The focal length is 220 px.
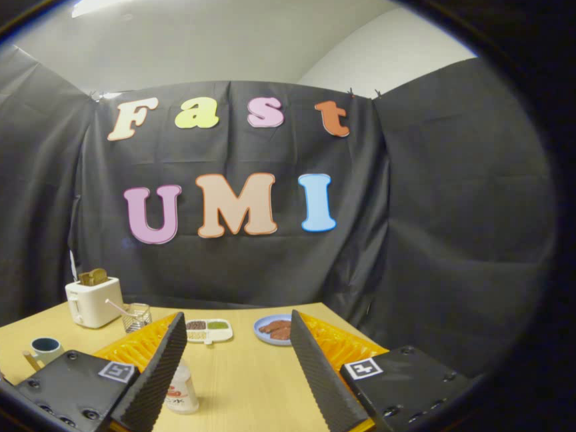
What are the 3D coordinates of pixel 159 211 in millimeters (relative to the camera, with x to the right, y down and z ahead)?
(-575, -31, 863)

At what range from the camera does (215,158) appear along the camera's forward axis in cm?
94.5

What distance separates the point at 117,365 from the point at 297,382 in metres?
0.452

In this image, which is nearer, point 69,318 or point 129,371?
point 129,371

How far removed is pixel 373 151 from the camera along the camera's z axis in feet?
3.426

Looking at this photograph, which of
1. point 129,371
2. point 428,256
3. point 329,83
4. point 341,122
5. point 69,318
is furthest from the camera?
point 329,83

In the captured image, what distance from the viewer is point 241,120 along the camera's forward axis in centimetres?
100.6

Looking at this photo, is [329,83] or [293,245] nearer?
[293,245]

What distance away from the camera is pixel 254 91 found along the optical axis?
1.060 m

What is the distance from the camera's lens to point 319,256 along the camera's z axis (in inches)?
37.06

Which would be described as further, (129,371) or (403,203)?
(403,203)

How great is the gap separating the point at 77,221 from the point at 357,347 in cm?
133.2

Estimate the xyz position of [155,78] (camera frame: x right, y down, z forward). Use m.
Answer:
(-0.837, -1.152, 1.018)

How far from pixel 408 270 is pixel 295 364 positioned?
705 millimetres

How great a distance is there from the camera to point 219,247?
89.1cm

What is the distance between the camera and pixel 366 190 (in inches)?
39.54

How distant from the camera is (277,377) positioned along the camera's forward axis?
353 millimetres

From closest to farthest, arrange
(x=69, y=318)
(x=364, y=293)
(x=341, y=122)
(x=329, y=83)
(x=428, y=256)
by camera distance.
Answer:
(x=69, y=318), (x=428, y=256), (x=364, y=293), (x=341, y=122), (x=329, y=83)

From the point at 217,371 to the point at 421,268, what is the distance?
88.2cm

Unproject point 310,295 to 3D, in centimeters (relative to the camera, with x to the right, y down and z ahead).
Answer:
(11.0, 39.0, 90.0)

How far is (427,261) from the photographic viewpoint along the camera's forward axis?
31.19 inches

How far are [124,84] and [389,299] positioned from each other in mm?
2203

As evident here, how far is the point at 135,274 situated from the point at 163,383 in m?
1.010
